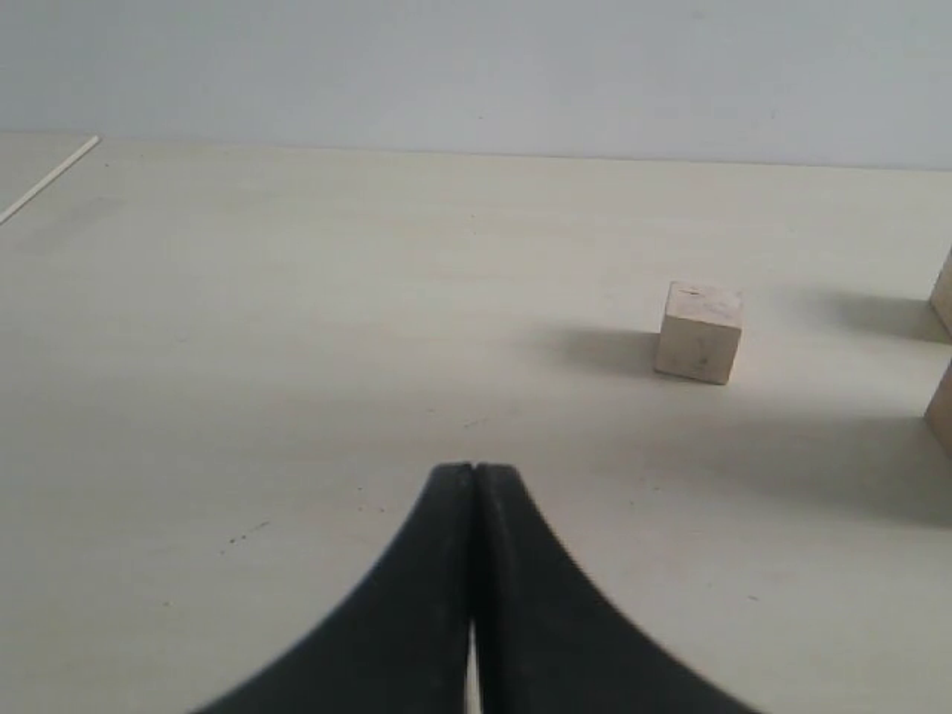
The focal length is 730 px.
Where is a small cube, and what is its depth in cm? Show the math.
Pixel: (702, 323)
Endpoints: (690, 378), (710, 287)
Size in the image = √((710 - 690)² + (378 - 287)²) = 93 px
Real size ≈ 5.3 cm
Depth = focal length × real size / size in the image = 730 × 5.3 / 93 = 41.6 cm
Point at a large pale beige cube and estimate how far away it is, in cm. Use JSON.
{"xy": [940, 301], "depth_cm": 47.1}
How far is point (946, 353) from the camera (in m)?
0.437
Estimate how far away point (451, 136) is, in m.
0.662
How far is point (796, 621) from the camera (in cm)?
29.4
